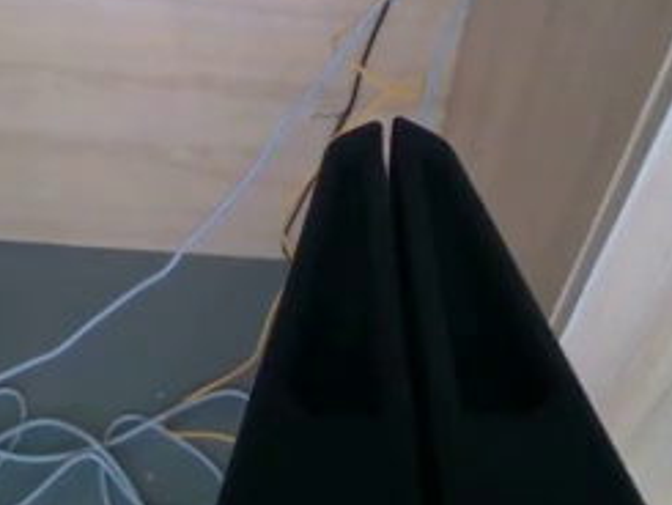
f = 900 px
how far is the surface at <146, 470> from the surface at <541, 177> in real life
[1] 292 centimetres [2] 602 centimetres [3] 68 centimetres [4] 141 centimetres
3

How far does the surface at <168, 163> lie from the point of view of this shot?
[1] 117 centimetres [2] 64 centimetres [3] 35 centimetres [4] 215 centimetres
1

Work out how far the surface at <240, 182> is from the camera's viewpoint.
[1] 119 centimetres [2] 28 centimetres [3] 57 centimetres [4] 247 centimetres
1

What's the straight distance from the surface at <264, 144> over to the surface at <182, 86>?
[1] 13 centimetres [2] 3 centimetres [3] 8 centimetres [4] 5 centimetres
1

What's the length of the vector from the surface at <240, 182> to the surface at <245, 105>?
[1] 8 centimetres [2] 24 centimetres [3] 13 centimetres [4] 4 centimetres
3

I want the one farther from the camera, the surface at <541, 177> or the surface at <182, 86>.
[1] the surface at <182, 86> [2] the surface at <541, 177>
1

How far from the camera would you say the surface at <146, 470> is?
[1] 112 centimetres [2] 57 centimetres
1

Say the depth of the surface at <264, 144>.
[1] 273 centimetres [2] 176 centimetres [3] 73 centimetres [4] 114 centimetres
4

